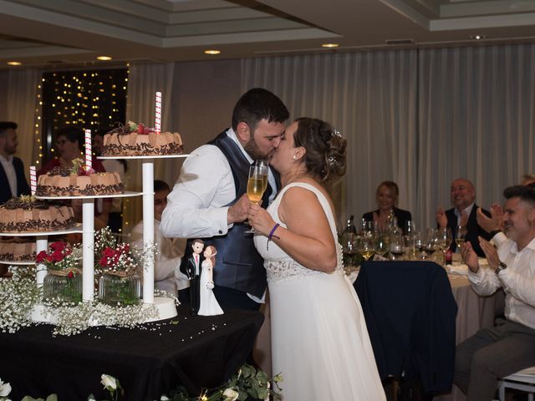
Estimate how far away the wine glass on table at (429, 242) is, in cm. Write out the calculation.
Edge pixels: (431, 228), (428, 258)
Physical size ≈ 22.2 cm
Size in pixels = √((431 - 428)² + (258 - 228)²) = 30 px
Focal length ≈ 740 px
Depth = focal length × physical size / size in pixels = 740 × 22.2 / 30 = 547.6 cm
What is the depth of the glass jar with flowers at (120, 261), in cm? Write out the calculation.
Edge pixels: (107, 227), (116, 305)
Physical size ≈ 26.2 cm
Size in pixels = √((116 - 107)² + (305 - 227)²) = 79 px
Depth = focal length × physical size / size in pixels = 740 × 26.2 / 79 = 245.4 cm
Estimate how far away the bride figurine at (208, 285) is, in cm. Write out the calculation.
Edge pixels: (210, 245), (210, 316)
Physical size ≈ 25.0 cm
Size in pixels = 316 - 245 = 71 px
Depth = focal length × physical size / size in pixels = 740 × 25.0 / 71 = 260.6 cm
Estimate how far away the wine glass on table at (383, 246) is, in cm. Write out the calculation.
Edge pixels: (383, 234), (383, 256)
Physical size ≈ 16.2 cm
Size in pixels = 256 - 234 = 22 px
Depth = focal length × physical size / size in pixels = 740 × 16.2 / 22 = 544.9 cm
